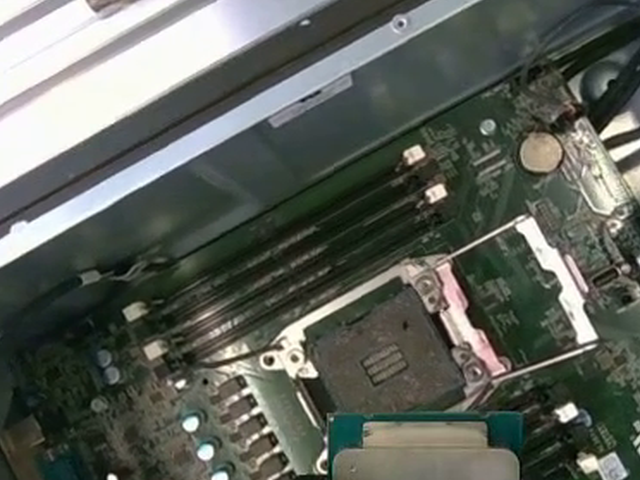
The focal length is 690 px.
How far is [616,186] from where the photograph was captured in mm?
314

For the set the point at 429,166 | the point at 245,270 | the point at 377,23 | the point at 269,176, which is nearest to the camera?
the point at 377,23

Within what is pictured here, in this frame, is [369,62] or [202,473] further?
[202,473]

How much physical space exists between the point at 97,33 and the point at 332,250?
0.580 ft

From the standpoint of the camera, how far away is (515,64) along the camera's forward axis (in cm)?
31.4

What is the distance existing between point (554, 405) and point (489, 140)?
0.416 feet

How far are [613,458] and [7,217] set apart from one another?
0.884ft

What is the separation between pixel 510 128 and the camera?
0.322 meters

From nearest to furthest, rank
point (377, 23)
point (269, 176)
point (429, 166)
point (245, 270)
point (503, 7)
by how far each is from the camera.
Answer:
point (377, 23)
point (503, 7)
point (269, 176)
point (429, 166)
point (245, 270)

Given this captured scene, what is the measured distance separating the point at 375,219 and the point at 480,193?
0.052 meters

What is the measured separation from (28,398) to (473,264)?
0.220 m

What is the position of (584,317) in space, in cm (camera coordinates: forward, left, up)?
(26.5, -10.6, -3.1)

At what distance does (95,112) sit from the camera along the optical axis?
373mm

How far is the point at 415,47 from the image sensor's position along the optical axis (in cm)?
19.5

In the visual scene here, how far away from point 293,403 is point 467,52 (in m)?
0.177

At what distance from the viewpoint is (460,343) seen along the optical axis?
310mm

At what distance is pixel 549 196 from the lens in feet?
1.042

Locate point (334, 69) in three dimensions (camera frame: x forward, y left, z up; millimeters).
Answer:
(181, -4, 45)

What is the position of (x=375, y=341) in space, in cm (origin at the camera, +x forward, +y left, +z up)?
(31.8, -2.7, -4.7)

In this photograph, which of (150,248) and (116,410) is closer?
(150,248)

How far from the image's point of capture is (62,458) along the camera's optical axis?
1.082 ft

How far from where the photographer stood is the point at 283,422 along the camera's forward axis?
1.061 feet

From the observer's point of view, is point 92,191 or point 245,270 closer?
point 92,191
